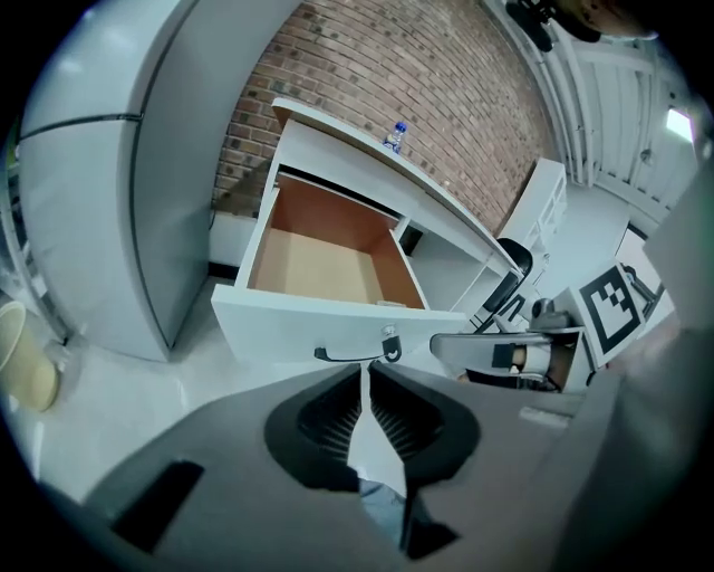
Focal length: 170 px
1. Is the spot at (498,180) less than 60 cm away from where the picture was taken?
nope
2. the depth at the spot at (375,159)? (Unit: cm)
28.1 cm
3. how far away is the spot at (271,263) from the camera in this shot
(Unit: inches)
11.7 in
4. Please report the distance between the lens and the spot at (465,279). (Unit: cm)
72.1 cm
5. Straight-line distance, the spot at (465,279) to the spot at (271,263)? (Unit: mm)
784 mm
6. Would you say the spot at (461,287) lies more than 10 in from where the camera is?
yep
